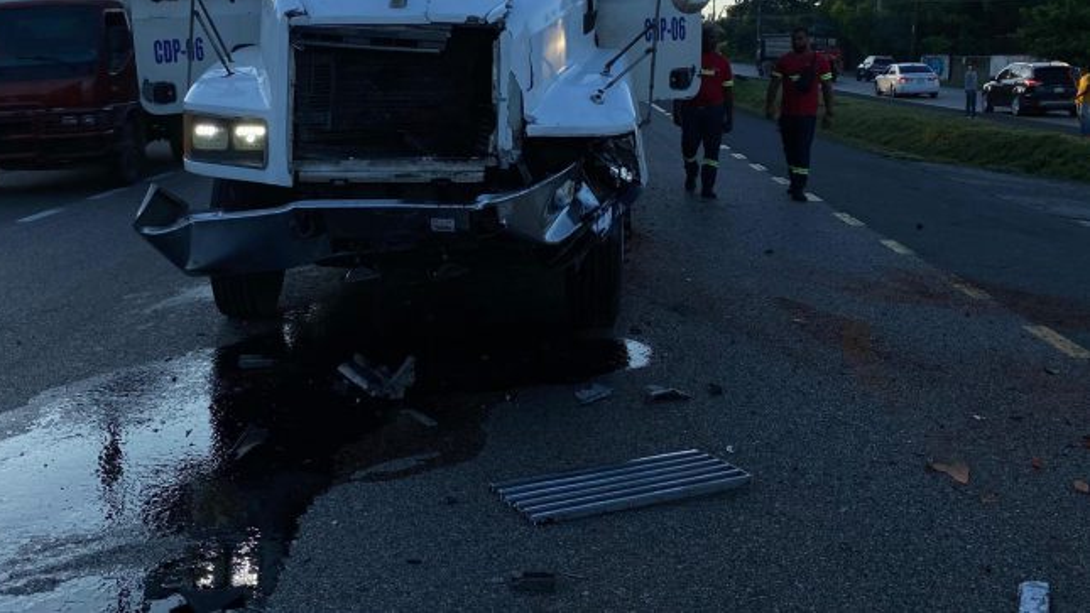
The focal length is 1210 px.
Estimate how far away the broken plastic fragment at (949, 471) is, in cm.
475.8
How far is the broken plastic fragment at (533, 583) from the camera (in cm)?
375.3
